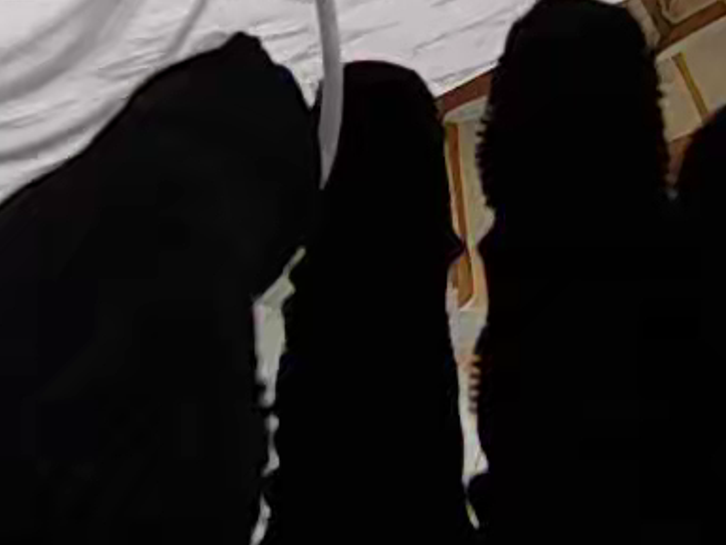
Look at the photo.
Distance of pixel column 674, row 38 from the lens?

About 0.702 meters

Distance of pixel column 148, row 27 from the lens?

About 0.247 meters

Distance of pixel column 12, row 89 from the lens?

About 0.249 meters

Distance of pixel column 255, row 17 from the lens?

About 0.274 meters

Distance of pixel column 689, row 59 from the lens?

About 0.701 meters

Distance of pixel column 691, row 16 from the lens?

About 0.698 meters

